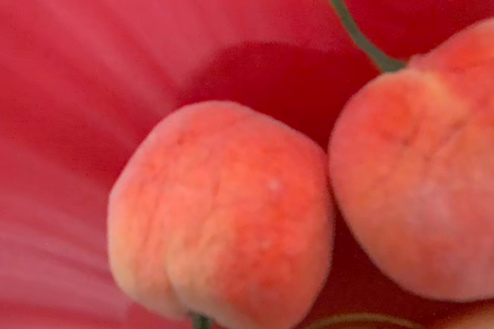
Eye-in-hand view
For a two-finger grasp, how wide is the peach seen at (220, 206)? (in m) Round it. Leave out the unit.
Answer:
0.04
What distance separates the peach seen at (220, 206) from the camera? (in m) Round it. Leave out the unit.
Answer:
0.06
